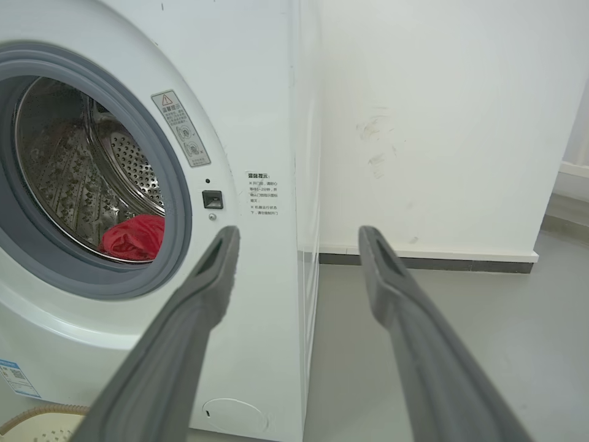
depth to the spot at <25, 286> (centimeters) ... 47
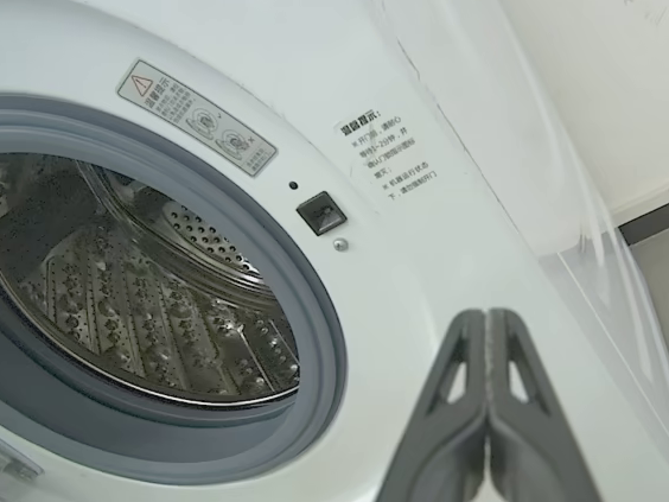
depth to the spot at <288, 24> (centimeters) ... 29
